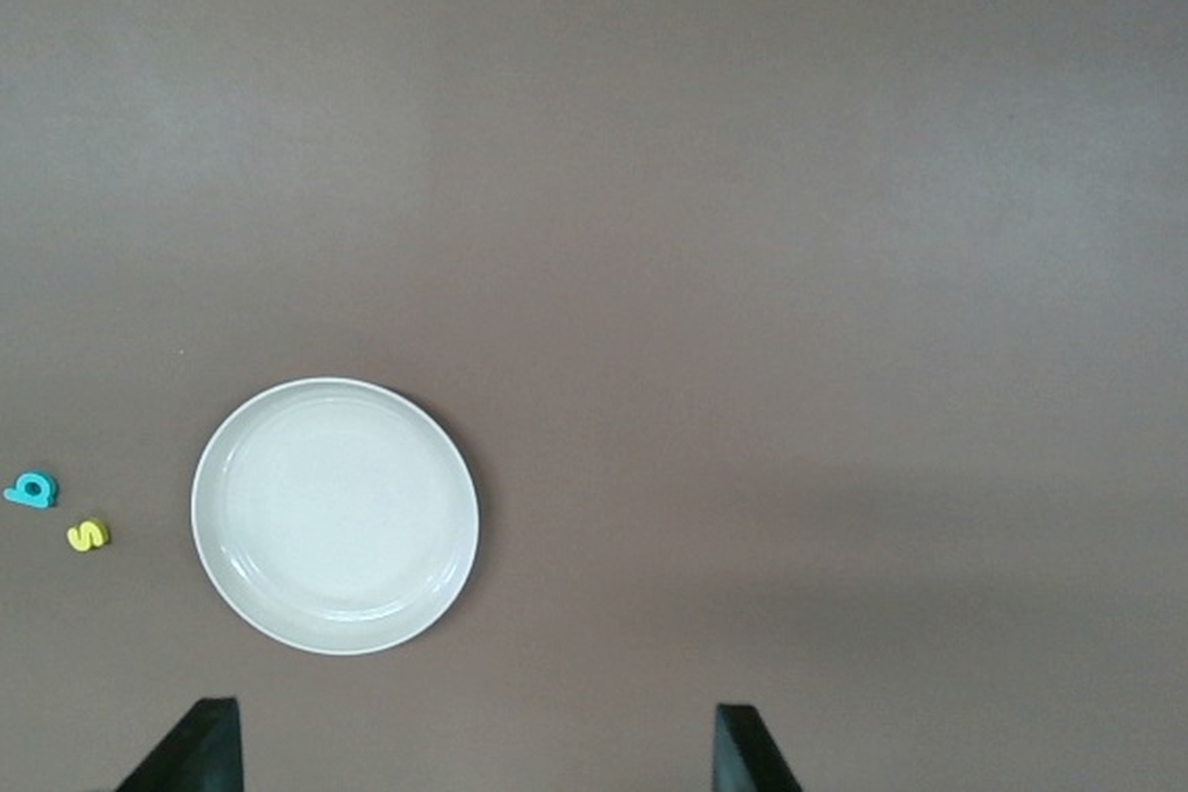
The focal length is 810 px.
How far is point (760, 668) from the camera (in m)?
0.596
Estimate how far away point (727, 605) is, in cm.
58.7
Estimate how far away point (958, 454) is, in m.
0.563
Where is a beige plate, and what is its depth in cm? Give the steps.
Location: (336, 514)
Edges: (192, 515), (479, 515)
Size in the image = 479 - 192 = 287 px
True size ≈ 20.0 cm
Depth = focal length × true size / size in the image = 810 × 20.0 / 287 = 56.4 cm
